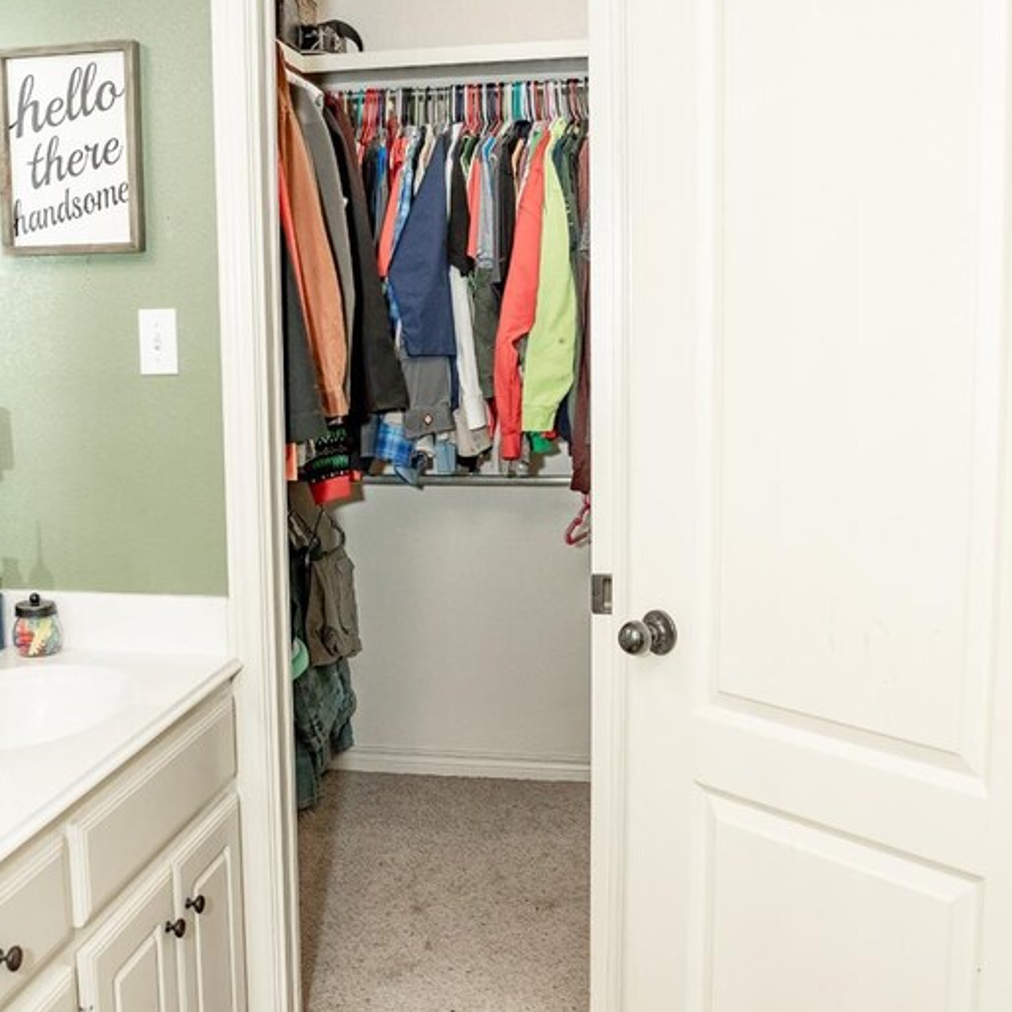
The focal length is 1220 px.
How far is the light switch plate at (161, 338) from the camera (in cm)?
220.3
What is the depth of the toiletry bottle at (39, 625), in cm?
222.7
